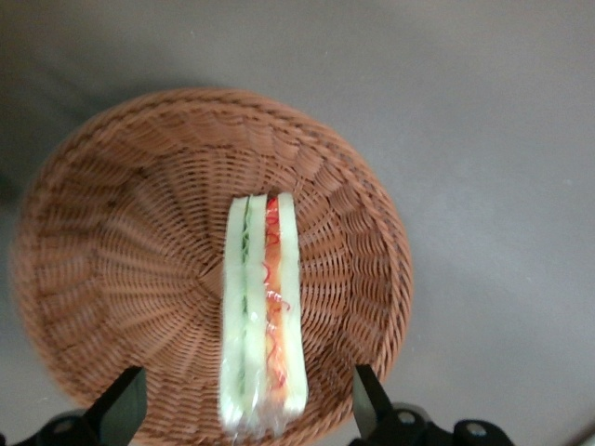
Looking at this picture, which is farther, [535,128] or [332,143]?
[535,128]

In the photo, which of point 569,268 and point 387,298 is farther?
point 569,268

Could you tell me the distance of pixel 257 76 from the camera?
26.8 centimetres

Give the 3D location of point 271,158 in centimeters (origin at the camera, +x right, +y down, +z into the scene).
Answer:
(-2.1, -5.0, 26.3)

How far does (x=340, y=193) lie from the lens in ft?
0.827

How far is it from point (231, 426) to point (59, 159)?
19.8cm

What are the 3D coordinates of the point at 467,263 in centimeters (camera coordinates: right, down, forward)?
(14.1, 3.0, 30.3)

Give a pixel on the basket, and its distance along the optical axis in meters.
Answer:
(112,233), 0.279 meters

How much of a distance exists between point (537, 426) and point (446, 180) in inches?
10.15

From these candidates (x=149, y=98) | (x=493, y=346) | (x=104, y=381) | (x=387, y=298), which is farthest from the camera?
(x=493, y=346)

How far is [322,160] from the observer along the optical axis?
240 millimetres

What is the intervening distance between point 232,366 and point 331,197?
0.130 m

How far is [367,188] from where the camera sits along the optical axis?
238 mm

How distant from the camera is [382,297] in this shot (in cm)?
26.4

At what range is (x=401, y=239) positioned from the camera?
244 millimetres

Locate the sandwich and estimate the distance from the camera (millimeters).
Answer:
(264, 311), 212 millimeters

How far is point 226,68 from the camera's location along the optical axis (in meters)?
0.267

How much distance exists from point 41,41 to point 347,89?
226 mm

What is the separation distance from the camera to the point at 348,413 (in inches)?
10.83
